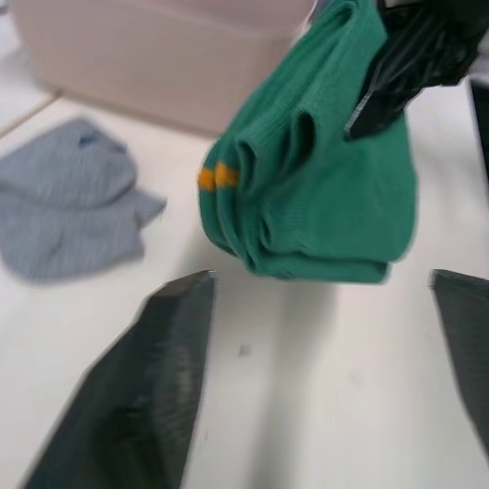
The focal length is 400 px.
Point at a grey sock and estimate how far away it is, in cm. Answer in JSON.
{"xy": [70, 213], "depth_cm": 25.2}
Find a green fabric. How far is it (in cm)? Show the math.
Location: (317, 206)
Edge pixels: (308, 33), (308, 278)
Size in the image = 278 - 33 = 245 px
Real size ~ 9.2 cm
Depth = focal length * real size / size in the image = 400 * 9.2 / 245 = 15.0 cm
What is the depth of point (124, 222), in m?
0.260
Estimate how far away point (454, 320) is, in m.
0.085
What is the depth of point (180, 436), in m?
0.067
